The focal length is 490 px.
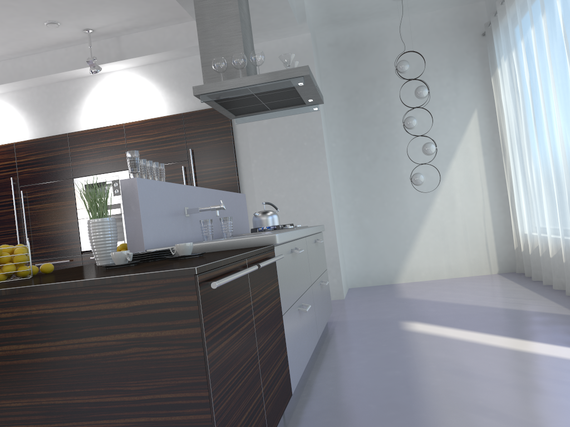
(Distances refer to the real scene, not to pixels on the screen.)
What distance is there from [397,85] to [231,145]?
7.81 ft

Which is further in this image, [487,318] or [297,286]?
[487,318]

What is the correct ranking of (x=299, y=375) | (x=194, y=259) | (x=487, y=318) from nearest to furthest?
(x=194, y=259)
(x=299, y=375)
(x=487, y=318)

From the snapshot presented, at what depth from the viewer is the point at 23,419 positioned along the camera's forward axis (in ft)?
5.07

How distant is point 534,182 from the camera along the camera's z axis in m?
5.03

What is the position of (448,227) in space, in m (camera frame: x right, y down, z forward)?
(2.13, 0.18, 6.43)

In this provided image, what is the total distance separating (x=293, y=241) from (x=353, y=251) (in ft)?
12.1

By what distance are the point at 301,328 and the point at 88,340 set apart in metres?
1.66

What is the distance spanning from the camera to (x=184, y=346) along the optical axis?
57.0 inches

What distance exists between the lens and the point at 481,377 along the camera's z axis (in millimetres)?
2658

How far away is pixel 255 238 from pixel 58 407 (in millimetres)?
1237

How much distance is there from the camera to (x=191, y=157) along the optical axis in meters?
6.07

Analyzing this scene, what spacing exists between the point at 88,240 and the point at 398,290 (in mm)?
3982

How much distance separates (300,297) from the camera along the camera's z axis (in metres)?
3.08

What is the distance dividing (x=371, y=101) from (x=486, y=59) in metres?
1.53

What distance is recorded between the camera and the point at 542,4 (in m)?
4.15

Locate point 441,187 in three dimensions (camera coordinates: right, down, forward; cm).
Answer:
(204, -34, 645)

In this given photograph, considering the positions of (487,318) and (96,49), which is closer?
(487,318)

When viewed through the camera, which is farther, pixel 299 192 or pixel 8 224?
pixel 8 224

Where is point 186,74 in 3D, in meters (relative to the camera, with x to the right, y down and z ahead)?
(-1.23, -1.74, 6.20)

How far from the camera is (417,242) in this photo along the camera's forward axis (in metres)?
6.50

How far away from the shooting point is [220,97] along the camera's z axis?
378 cm

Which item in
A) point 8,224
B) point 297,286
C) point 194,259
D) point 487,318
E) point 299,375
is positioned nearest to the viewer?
point 194,259
